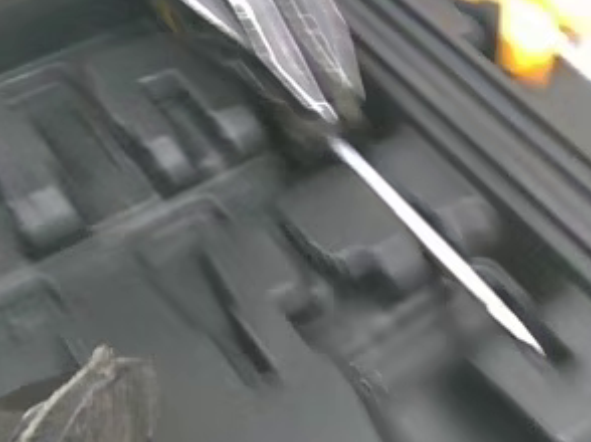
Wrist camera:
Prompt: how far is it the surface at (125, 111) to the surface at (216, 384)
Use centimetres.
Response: 8.6

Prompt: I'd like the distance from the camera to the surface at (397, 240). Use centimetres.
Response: 18.1

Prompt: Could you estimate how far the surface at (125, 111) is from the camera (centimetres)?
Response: 21.5

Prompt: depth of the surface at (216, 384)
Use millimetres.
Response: 160

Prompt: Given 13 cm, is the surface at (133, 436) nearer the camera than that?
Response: Yes

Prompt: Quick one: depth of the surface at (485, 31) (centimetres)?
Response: 22.2

